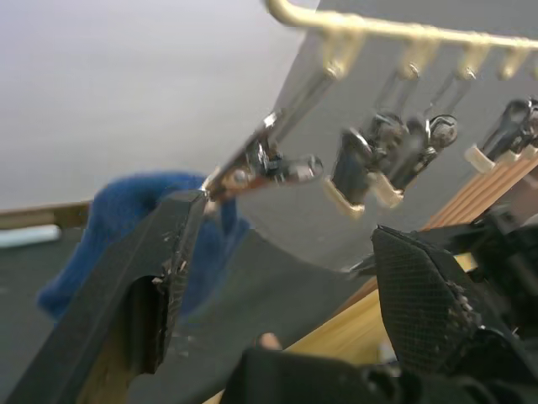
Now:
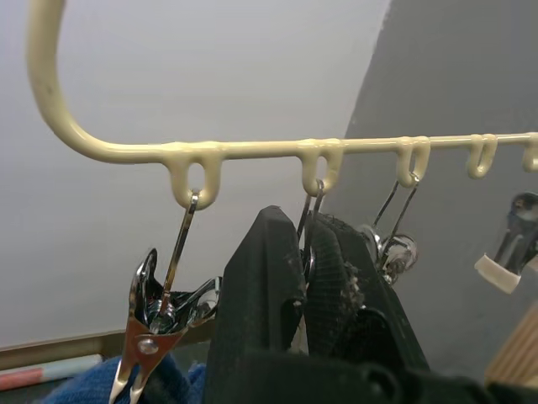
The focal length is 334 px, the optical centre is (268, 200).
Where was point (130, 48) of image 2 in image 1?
out of view
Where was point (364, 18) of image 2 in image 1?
out of view
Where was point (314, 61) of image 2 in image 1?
out of view
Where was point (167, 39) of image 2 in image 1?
out of view
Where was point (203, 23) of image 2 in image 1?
out of view
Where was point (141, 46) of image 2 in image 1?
out of view
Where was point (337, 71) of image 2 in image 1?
out of view
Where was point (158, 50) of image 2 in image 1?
out of view
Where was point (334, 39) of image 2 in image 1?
out of view
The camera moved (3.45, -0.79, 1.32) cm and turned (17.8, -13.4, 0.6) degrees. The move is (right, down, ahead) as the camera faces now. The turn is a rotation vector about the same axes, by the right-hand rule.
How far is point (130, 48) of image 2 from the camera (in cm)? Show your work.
Match in image 1: out of view, so can't triangulate
Estimated depth: about 55.6 cm
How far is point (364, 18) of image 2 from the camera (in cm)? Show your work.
Match in image 1: out of view, so can't triangulate
Estimated depth: about 72.0 cm
